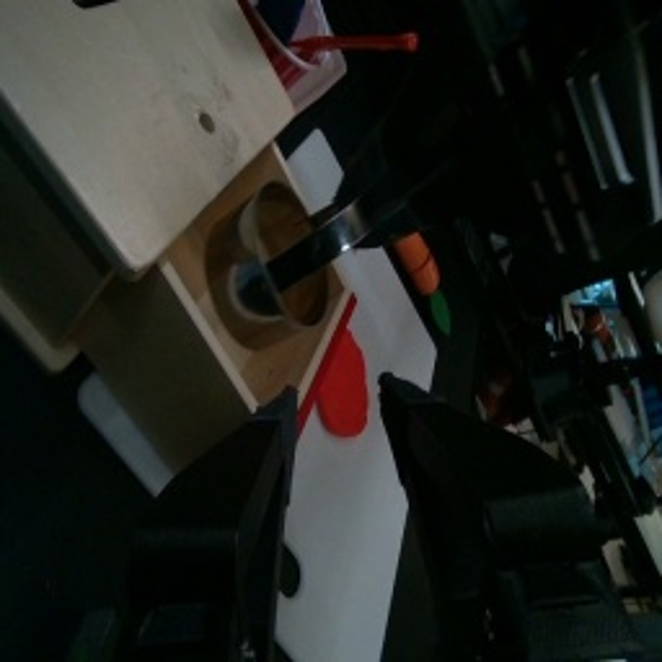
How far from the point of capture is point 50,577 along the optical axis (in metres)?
0.187

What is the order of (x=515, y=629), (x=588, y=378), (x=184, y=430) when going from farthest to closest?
(x=588, y=378) → (x=184, y=430) → (x=515, y=629)

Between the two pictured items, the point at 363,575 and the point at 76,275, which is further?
the point at 363,575

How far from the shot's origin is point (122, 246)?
142 mm

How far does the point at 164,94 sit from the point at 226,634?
0.165m

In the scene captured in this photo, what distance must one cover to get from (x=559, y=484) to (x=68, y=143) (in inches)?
6.37

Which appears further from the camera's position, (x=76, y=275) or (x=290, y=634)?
(x=290, y=634)

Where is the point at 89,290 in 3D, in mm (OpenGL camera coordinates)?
(-104, 13, -172)

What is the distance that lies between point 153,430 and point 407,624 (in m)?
0.254

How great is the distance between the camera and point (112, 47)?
0.158 m

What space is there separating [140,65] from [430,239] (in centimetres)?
48.2

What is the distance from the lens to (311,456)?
31.9 centimetres

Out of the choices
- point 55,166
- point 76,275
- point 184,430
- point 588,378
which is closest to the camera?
point 55,166

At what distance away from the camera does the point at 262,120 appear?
0.217 m

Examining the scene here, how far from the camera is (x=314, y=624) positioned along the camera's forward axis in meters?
0.280

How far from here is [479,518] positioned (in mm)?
75

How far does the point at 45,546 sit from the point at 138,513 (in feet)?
0.143

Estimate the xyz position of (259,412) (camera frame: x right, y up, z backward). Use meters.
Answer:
(-0.021, -0.018, -0.120)

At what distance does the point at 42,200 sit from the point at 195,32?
9.4 cm

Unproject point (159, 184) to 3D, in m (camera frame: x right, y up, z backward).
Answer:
(-0.068, 0.044, -0.159)

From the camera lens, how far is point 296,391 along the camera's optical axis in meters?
0.140

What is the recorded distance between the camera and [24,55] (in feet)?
0.435

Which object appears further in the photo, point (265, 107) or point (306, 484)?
point (306, 484)
